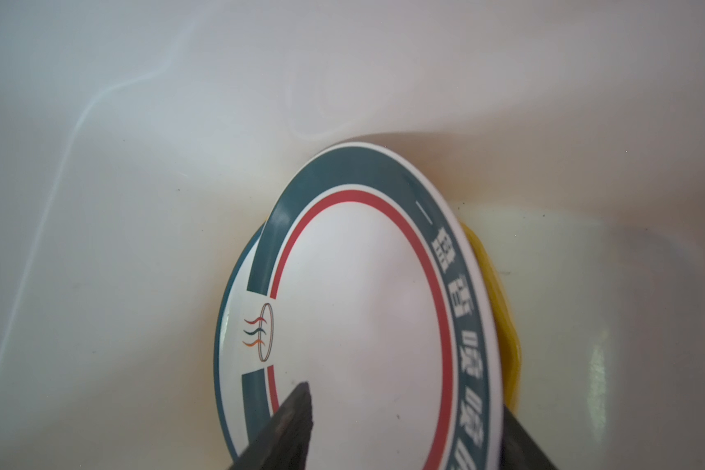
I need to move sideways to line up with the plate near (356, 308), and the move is seventeen millimetres to the left.
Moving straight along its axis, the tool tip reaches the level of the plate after forty-six millimetres.
